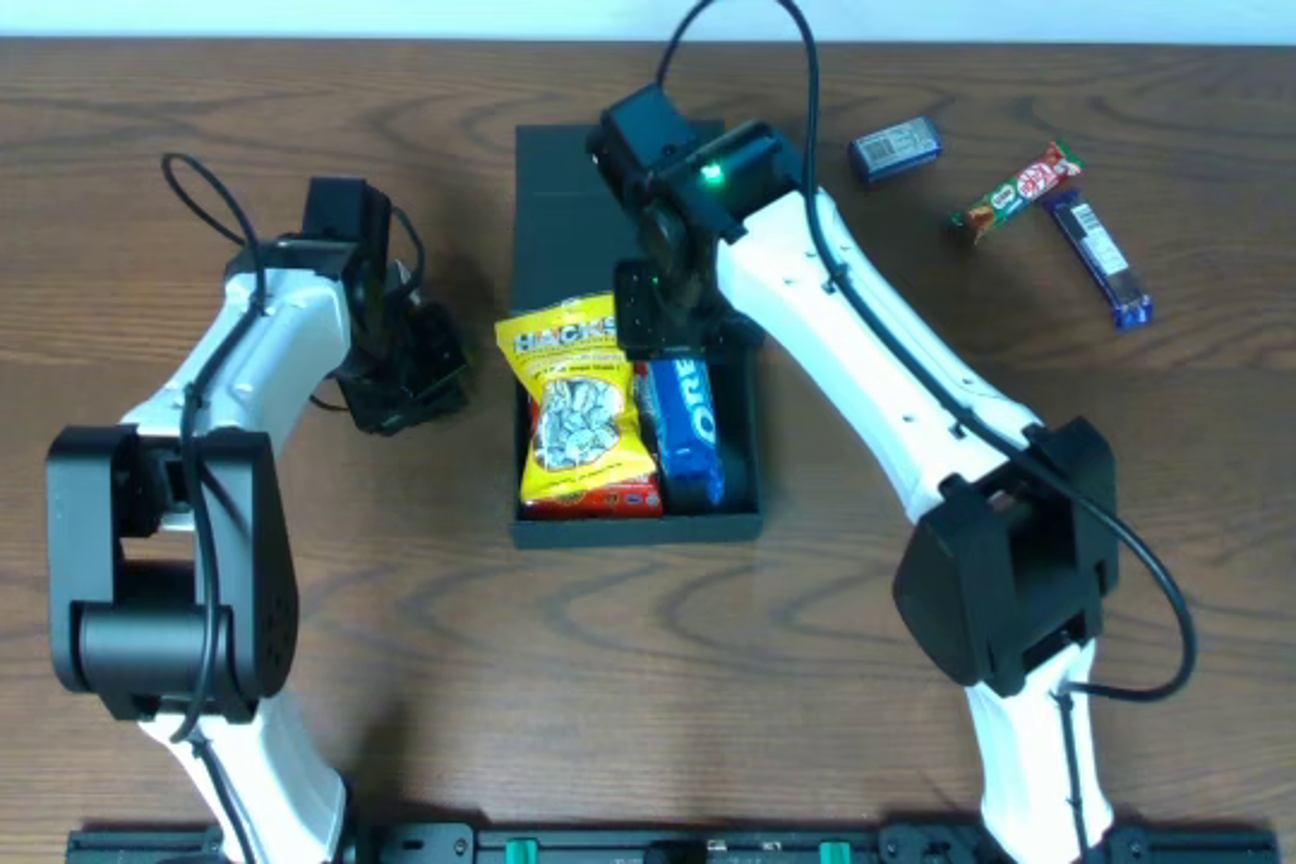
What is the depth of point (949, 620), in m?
0.517
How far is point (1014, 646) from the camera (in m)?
0.523
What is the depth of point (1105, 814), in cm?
66.0
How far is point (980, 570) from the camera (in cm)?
47.7
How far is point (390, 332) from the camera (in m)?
0.768
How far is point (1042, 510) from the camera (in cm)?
54.3
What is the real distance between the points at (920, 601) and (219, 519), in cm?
32.8
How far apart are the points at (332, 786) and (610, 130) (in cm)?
43.6
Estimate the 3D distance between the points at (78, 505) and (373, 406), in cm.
36.3
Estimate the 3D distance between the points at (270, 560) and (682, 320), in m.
0.315
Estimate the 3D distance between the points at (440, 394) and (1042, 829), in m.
0.509
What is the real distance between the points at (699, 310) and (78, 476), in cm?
37.0
